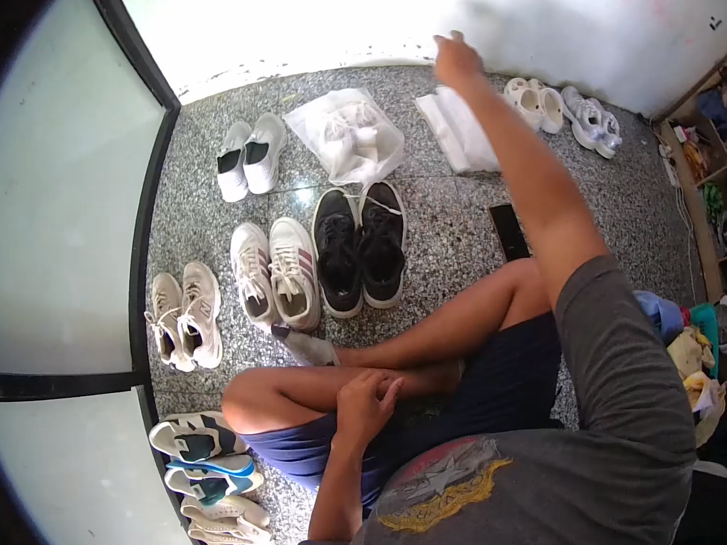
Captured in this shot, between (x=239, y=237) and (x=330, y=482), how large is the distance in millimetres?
559

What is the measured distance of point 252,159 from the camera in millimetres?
685

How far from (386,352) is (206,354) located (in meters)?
0.411

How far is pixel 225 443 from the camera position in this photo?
1.789 feet

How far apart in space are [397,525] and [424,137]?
0.871 metres

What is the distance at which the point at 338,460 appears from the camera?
38.8cm

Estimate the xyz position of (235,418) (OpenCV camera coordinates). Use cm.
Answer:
(-22.5, 24.3, 41.3)

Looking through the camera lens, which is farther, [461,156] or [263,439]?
[461,156]

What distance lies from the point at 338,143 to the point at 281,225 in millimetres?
232

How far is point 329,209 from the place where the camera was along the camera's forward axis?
64.0cm

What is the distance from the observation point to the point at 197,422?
56.1cm

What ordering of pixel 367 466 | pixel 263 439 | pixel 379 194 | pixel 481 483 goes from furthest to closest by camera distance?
pixel 379 194, pixel 367 466, pixel 263 439, pixel 481 483

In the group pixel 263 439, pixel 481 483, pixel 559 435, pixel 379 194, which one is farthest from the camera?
pixel 379 194

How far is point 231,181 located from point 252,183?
57 mm

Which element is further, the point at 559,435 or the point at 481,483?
the point at 481,483

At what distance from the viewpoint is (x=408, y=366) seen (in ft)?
1.766

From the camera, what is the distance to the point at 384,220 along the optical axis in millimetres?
618

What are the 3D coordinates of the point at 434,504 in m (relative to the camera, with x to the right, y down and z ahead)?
(0.072, 0.274, 0.252)

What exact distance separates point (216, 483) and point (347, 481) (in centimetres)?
40.4

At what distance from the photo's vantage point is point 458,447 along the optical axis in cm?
35.4

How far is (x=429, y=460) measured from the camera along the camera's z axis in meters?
0.374

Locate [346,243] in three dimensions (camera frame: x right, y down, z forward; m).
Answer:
(-0.035, -0.058, 0.590)
